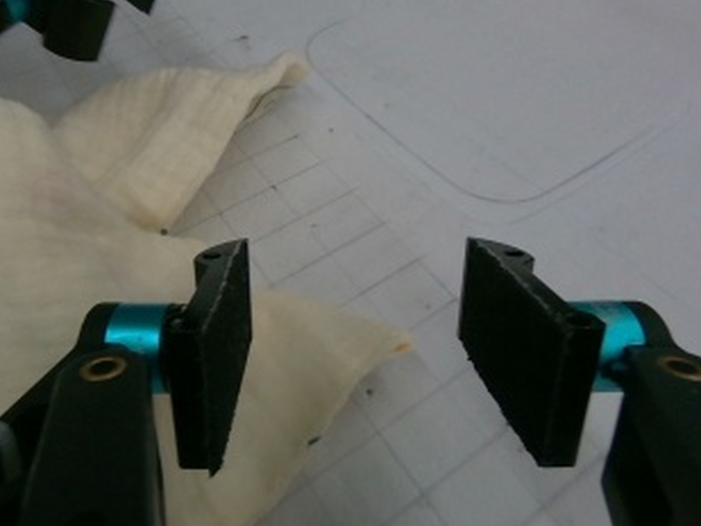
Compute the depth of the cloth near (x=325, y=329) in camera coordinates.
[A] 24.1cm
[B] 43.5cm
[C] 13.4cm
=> C
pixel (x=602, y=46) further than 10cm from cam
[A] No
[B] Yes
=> B
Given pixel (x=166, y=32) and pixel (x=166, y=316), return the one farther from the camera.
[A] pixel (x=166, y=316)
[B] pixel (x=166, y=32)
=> B
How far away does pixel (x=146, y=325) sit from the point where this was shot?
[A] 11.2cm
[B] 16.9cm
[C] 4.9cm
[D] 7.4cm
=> D
